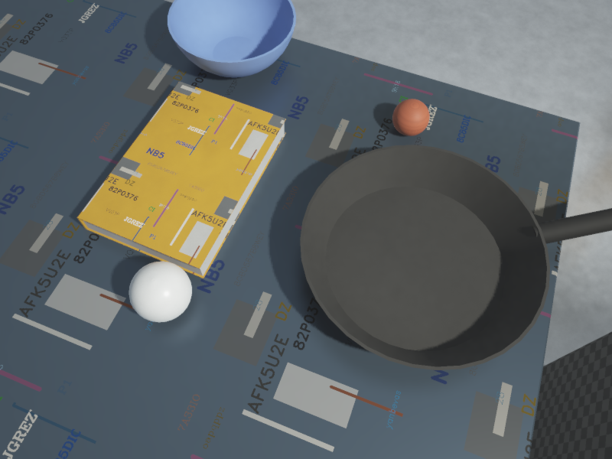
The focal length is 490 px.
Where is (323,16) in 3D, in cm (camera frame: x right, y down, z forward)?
(6.8, -84.2, 195.6)

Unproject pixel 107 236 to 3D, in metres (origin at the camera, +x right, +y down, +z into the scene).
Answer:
(-0.209, 0.008, 0.521)

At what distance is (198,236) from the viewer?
0.497 m

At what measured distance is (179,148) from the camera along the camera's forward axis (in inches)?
21.55

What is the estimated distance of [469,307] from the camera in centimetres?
49.2

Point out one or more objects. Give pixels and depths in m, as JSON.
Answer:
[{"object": "bowl", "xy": [232, 33], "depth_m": 0.665}, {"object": "book", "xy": [186, 178], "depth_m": 0.529}, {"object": "ball", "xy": [411, 117], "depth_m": 0.563}, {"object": "pan", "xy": [430, 256], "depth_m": 0.517}]

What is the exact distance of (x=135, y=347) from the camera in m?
0.468

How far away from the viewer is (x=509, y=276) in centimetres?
50.4

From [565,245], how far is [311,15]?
1.263 m

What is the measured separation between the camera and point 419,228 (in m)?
0.533

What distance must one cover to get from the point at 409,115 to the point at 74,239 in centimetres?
38.9

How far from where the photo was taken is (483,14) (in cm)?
198.9

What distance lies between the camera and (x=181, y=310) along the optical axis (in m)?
0.456

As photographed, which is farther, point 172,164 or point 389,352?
point 172,164

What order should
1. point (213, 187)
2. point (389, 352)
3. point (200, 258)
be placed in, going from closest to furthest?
point (389, 352)
point (200, 258)
point (213, 187)

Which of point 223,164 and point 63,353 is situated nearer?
point 63,353

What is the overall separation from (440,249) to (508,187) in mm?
94

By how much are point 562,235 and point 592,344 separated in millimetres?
757
